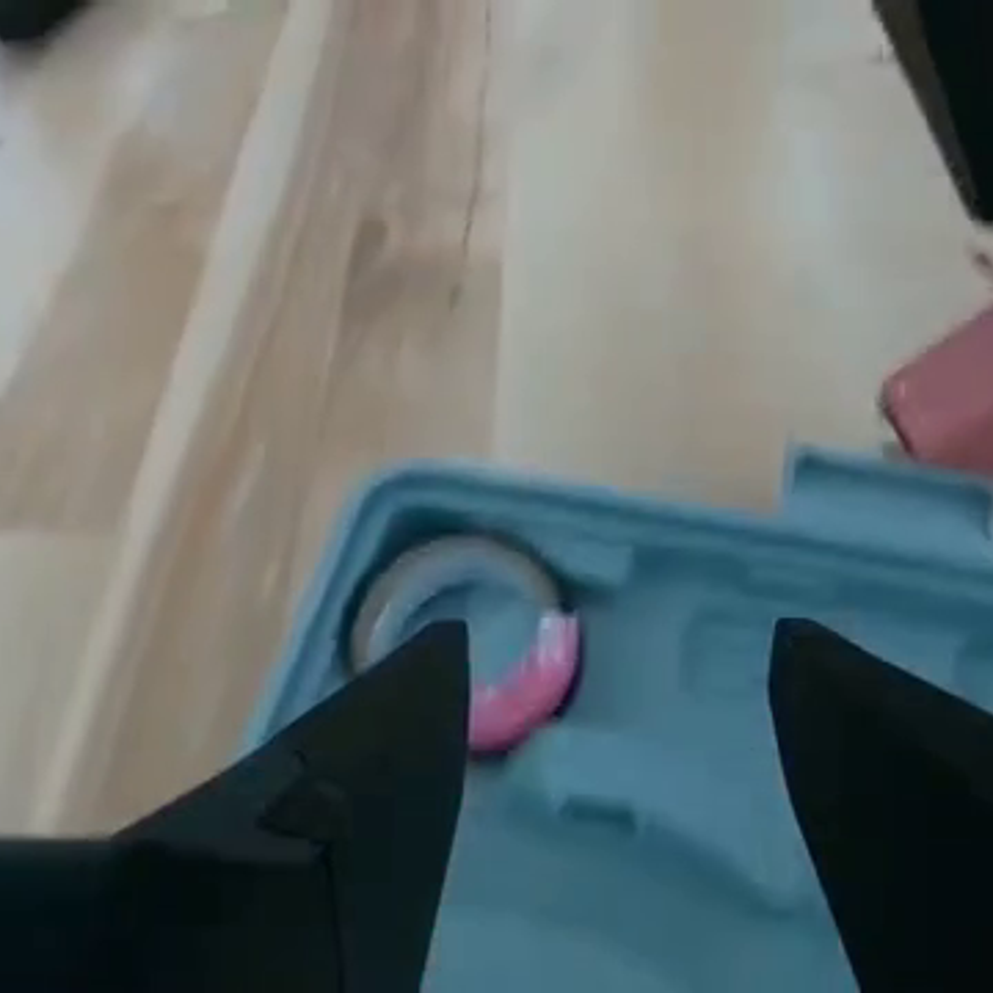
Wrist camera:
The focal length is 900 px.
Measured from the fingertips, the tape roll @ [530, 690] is 5.3 cm away.
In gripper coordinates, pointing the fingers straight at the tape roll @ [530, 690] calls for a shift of 1.1 cm left and 3.1 cm down.
